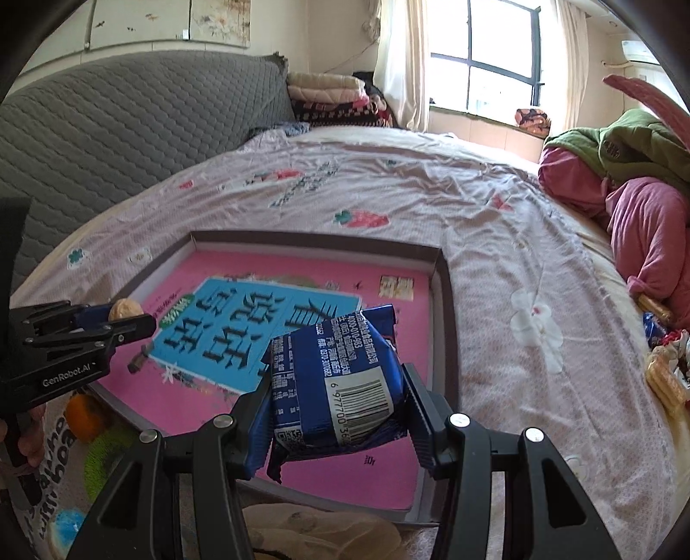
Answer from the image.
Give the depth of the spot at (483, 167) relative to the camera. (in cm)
59.9cm.
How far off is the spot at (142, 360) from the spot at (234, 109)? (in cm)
128.2cm.
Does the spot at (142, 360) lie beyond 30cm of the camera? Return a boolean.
False
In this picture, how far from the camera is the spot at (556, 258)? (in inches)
11.1in.
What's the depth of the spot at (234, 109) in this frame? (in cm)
93.9cm.
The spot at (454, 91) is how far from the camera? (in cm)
218.7cm.
